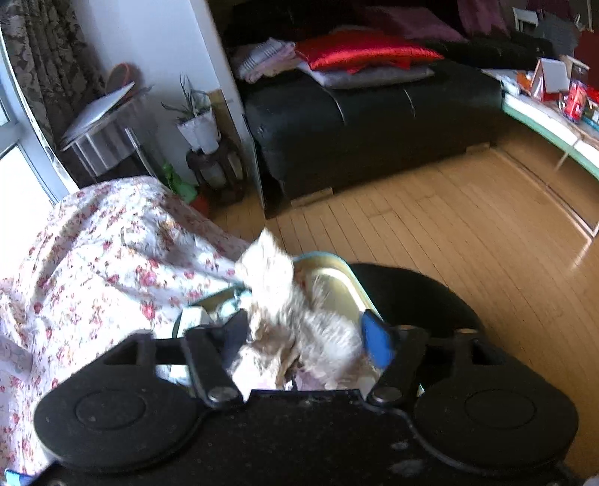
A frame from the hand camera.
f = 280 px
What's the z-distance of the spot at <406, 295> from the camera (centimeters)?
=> 35 centimeters
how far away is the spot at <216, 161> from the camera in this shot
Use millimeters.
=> 919 millimeters
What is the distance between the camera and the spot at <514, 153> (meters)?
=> 0.91 meters
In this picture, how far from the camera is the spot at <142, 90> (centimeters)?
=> 64 centimeters
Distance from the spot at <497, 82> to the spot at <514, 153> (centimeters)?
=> 32 centimeters
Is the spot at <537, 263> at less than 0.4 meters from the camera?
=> no
